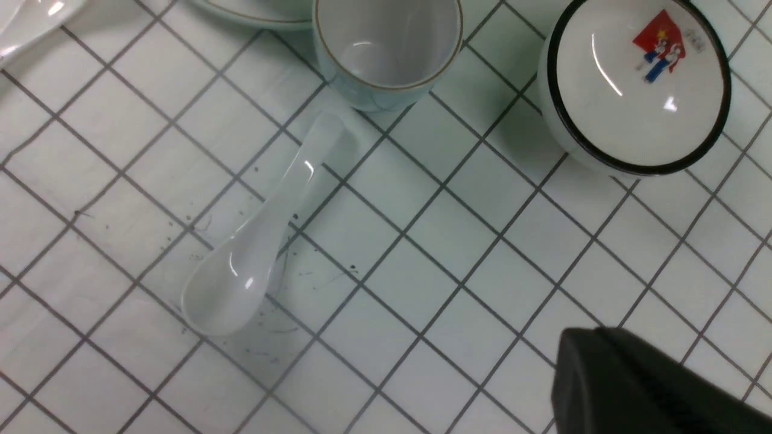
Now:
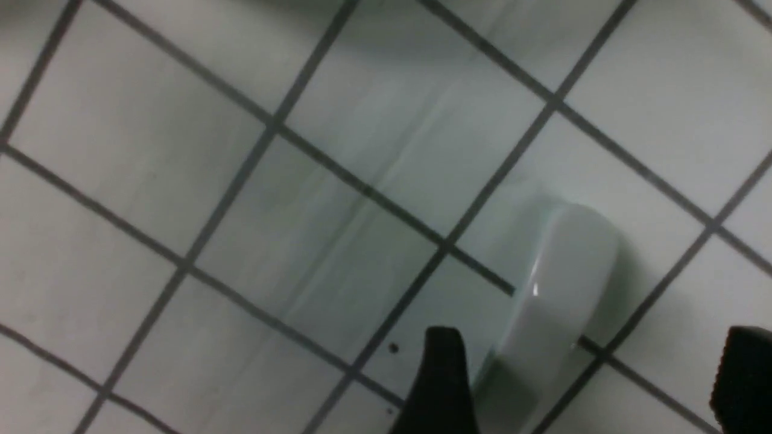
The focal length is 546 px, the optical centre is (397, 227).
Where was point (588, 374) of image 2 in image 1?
[340, 188]
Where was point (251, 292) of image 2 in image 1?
[197, 135]
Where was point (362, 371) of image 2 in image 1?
[241, 176]
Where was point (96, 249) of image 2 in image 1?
[133, 109]
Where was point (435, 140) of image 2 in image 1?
[282, 85]
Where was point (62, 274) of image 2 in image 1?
[116, 117]
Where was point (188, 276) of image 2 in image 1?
[171, 125]
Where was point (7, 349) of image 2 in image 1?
[79, 147]
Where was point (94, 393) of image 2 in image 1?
[115, 172]
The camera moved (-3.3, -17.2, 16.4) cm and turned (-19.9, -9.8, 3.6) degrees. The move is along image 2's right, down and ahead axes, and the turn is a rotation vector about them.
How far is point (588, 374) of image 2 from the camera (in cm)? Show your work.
Match in image 1: (340, 188)
Lens distortion: small
Corrected for the turn = (340, 188) rotated by (19.9, 9.8, -3.6) degrees = (425, -15)
Disparity in y = -15 − 374 = -389 px
Pixels from centre = -15 − 227 = -242 px
Depth = (focal length × move down − pixels from centre × move ahead) ÷ disparity = (546 × (-17.2) − (-242) × 16.4) ÷ (-389) = (-9391.2 − (-3968.8)) ÷ (-389) = -5422.4 ÷ (-389) = 13.9 cm
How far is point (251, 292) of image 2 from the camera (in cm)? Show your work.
Match in image 1: (197, 135)
Lens distortion: small
Corrected for the turn = (197, 135) rotated by (19.9, 9.8, -3.6) degrees = (269, -59)
Disparity in y = -59 − 292 = -351 px
Pixels from centre = -59 − 227 = -286 px
Depth = (focal length × move down − pixels from centre × move ahead) ÷ disparity = (546 × (-17.2) − (-286) × 16.4) ÷ (-351) = (-9391.2 − (-4690.4)) ÷ (-351) = -4700.8 ÷ (-351) = 13.4 cm
